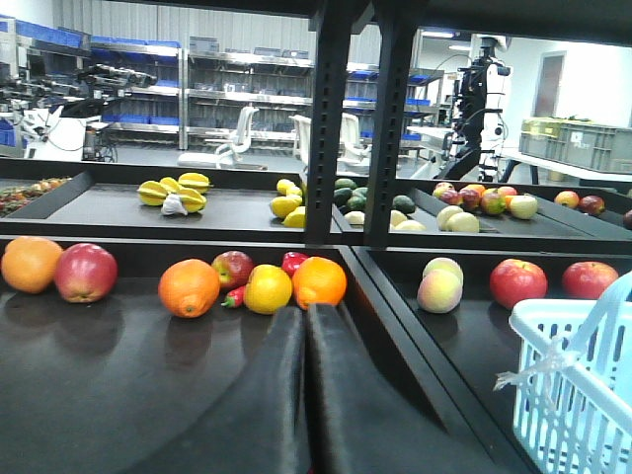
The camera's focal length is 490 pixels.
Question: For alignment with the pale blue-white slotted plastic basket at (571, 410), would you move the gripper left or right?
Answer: Right.

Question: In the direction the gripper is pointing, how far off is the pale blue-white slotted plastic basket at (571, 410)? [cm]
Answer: 23.5 cm.

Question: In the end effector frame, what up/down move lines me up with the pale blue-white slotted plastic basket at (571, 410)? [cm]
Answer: 24.6 cm down.

